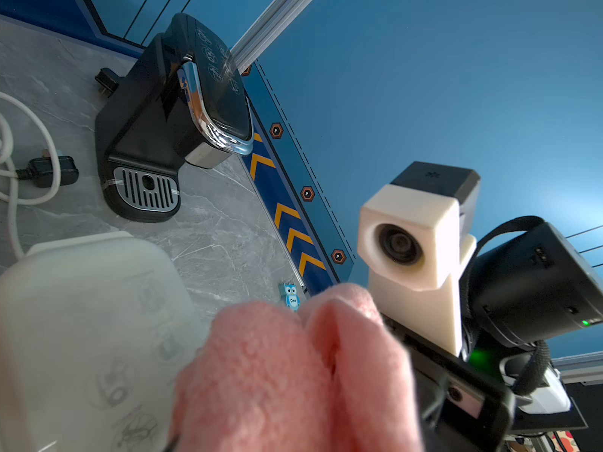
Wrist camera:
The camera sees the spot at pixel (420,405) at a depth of 10.4cm.
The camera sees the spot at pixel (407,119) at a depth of 60.2cm.
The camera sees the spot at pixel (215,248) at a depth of 52.9cm.
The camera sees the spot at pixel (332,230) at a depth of 74.2cm.
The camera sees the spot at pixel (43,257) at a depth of 13.5cm.
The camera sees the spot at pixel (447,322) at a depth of 11.8cm.
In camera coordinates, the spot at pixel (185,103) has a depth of 32.0cm.
